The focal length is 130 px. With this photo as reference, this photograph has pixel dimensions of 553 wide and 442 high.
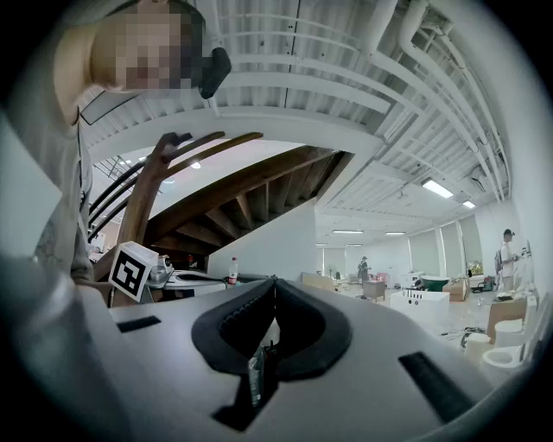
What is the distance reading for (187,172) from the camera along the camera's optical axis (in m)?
1.206

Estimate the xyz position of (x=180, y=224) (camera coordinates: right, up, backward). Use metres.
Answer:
(-0.712, -0.041, -0.827)

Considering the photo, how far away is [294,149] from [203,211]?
937mm

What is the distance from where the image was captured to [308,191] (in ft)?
6.716

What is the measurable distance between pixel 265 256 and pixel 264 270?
0.220m

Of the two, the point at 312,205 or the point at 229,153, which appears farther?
the point at 312,205

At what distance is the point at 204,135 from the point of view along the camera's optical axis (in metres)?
1.035

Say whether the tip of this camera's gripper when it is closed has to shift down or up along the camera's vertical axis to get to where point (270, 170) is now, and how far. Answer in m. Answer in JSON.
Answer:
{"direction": "up", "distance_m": 0.439}

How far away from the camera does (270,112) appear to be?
3.061ft

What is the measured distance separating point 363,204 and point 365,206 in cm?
19.8

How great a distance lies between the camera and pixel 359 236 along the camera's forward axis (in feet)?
15.838

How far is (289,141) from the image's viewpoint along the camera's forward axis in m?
1.125

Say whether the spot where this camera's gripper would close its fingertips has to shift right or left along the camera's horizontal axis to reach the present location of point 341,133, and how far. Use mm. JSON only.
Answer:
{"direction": "right", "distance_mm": 574}

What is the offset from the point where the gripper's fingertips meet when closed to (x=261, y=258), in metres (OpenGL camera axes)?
(-0.256, -0.587, -1.916)

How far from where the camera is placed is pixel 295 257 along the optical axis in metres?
2.110

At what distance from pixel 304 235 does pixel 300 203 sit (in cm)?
57.0

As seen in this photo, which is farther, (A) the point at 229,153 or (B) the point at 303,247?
(B) the point at 303,247

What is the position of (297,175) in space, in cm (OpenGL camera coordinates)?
(22.3, 48.5, -143.8)

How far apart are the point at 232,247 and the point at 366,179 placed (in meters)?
2.487

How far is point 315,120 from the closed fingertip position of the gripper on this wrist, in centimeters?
122.4

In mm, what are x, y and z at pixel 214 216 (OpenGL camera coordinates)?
(-578, 19, -1131)

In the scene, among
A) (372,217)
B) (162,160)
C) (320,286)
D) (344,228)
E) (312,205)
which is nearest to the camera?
(162,160)

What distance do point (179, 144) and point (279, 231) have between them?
1801mm

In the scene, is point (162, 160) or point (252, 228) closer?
point (162, 160)

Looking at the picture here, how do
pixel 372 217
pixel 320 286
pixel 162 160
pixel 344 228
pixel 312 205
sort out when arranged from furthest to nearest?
pixel 344 228
pixel 372 217
pixel 312 205
pixel 320 286
pixel 162 160

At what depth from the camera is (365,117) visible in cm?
97.7

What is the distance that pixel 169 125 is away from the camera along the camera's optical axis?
0.866 meters
